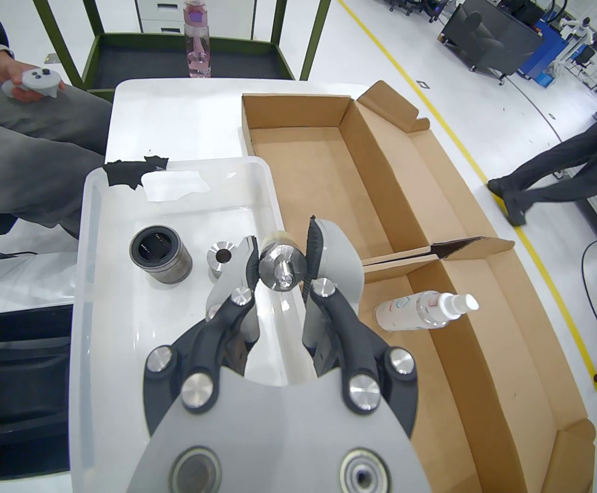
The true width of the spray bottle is 42mm.
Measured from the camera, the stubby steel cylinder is 113mm away.
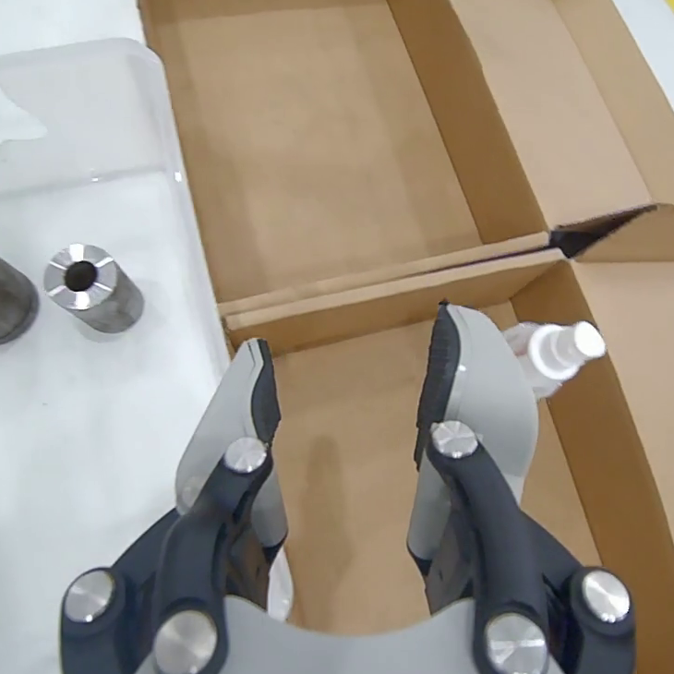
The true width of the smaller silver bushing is 36mm.
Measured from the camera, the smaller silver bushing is 237mm away.
